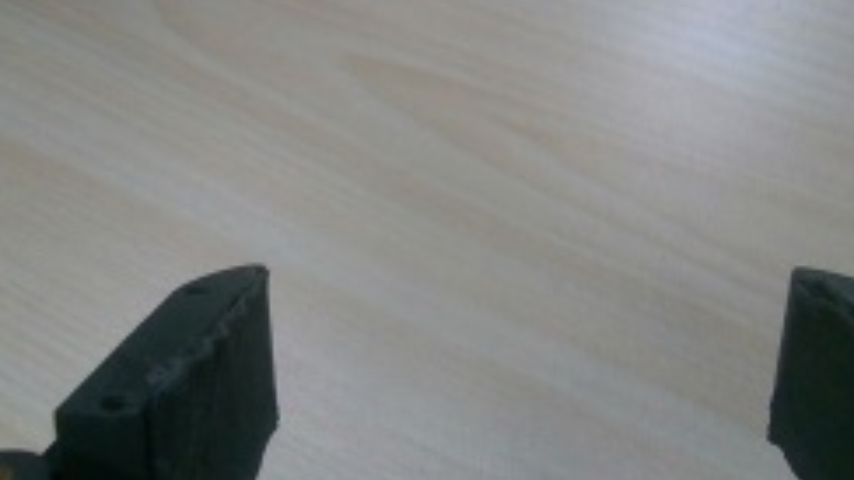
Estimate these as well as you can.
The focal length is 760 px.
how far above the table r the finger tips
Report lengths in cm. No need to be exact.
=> 4cm.
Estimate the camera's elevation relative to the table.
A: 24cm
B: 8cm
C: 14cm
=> C
